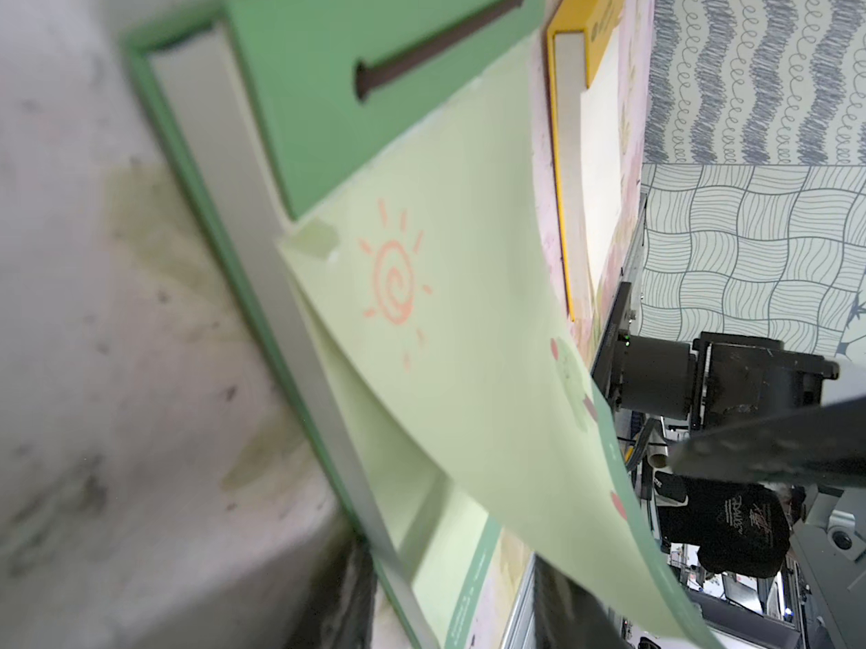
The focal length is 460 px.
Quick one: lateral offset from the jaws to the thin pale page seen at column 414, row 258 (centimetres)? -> left by 0.6
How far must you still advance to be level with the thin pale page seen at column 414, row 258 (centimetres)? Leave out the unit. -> 1.0
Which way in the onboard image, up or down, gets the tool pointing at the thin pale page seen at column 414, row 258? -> up
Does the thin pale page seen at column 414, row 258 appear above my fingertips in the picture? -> yes
